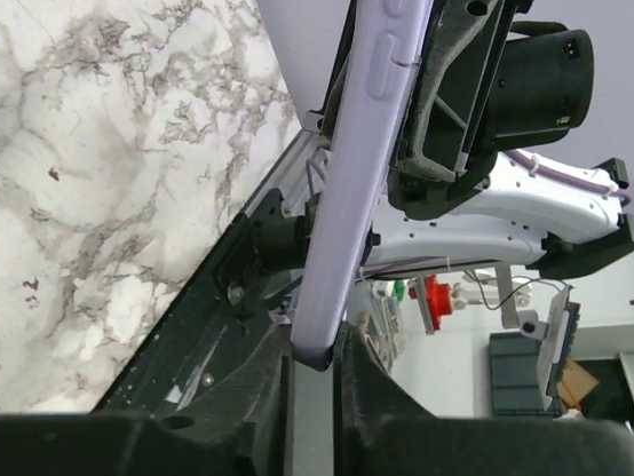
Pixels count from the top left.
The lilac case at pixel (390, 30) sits 95 mm from the gripper's fingertips.
